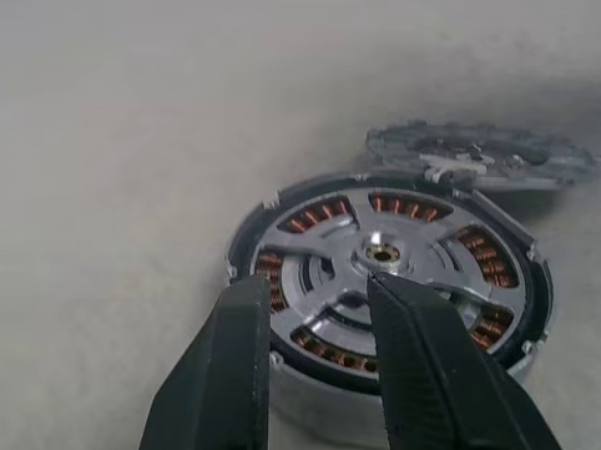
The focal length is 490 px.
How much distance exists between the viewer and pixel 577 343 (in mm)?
137

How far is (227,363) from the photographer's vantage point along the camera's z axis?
0.07 meters

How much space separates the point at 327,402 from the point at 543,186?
100mm

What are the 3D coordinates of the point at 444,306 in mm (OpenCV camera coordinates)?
(23, 13, 79)

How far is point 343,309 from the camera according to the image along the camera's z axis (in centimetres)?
12.3

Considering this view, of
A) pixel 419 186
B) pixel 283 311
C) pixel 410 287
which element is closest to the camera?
pixel 410 287

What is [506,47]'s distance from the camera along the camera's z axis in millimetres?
270

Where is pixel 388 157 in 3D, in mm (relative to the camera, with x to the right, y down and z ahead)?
(30, -23, 172)

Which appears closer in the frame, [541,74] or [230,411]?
[230,411]

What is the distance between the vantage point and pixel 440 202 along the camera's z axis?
15.2 centimetres

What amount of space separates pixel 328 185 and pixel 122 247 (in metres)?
0.07

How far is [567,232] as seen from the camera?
16.8cm

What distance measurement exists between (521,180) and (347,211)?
2.18 inches

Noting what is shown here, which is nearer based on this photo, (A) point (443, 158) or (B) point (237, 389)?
(B) point (237, 389)

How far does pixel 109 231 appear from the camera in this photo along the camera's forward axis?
0.17m

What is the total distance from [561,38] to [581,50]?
1.5 centimetres

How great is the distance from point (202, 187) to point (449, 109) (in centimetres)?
11.8

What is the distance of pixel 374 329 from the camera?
0.10 meters

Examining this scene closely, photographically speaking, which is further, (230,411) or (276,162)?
(276,162)

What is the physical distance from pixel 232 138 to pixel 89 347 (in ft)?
0.36

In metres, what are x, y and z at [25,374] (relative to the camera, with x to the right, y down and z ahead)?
(-0.078, 0.042, 0.132)

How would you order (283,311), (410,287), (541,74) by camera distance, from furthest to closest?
(541,74) > (283,311) > (410,287)

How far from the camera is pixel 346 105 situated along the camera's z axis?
0.767 ft
